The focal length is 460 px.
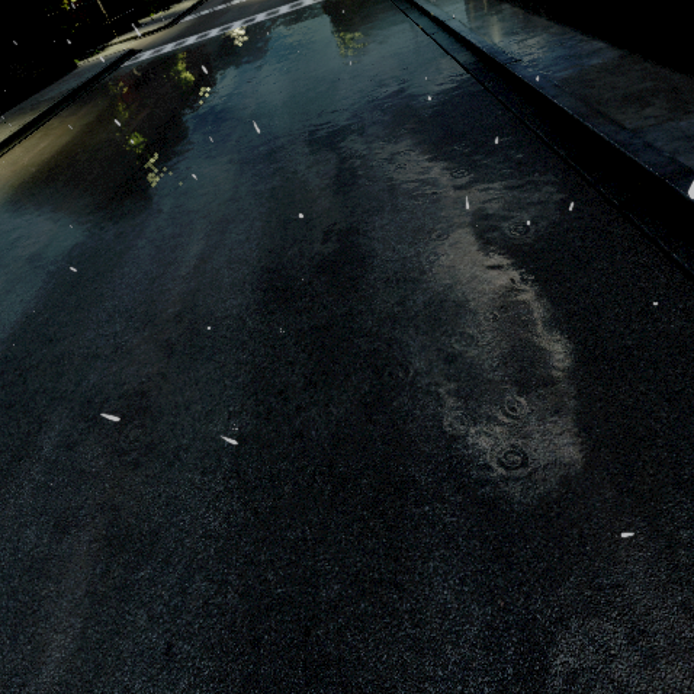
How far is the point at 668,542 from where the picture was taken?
9.15 feet

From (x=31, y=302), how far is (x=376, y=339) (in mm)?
5735

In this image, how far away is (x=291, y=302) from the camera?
5332mm

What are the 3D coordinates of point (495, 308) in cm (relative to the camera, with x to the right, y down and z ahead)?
(142, -38, 441)

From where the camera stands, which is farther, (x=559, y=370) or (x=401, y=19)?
(x=401, y=19)

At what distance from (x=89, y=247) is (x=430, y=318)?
649cm

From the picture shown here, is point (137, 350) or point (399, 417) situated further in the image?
point (137, 350)

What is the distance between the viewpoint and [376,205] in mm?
6375

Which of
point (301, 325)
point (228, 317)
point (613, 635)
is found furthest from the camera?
point (228, 317)

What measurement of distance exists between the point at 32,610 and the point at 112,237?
6.15 m

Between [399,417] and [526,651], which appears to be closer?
[526,651]

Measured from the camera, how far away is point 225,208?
7.64 m

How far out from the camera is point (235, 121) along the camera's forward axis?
11.2m

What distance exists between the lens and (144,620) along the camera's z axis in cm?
331

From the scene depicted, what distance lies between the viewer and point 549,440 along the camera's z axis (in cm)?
339

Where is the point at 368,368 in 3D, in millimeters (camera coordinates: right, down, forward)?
(197, 182, 4328)

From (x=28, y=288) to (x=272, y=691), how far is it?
7.24m

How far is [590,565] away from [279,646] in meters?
1.90

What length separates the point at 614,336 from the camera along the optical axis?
3.84 m

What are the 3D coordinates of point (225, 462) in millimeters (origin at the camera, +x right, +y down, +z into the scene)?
(-1021, 959, 4030)

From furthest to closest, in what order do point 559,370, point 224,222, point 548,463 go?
point 224,222 → point 559,370 → point 548,463

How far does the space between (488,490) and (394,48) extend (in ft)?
42.1

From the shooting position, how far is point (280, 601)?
3.15 meters
